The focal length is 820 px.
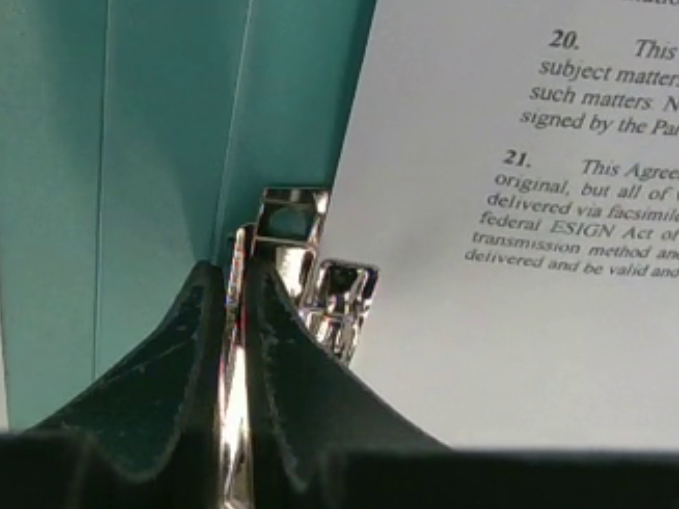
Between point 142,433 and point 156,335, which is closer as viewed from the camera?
point 142,433

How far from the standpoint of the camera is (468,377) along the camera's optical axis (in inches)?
6.96

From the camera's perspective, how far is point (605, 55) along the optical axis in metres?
0.125

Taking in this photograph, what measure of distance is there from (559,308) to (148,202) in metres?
0.082

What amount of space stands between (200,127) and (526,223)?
0.197 ft

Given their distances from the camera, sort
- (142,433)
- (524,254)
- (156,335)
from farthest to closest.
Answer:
(524,254) → (156,335) → (142,433)

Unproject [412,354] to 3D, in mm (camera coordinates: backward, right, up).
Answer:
(-171, 14, -20)

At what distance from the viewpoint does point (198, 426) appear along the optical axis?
0.078 metres

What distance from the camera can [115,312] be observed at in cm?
15.4

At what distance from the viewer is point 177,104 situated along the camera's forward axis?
0.407ft

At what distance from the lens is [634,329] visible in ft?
0.556

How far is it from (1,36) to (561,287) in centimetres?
10.9

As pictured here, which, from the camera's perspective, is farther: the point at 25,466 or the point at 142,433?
the point at 142,433

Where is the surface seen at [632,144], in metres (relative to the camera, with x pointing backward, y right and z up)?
(-0.138, 0.048, 0.018)

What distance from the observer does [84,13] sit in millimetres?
112

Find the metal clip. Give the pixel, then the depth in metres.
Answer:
(310, 266), 0.150 metres

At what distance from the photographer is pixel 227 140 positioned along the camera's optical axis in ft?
0.426

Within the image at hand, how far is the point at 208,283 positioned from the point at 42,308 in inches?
1.66
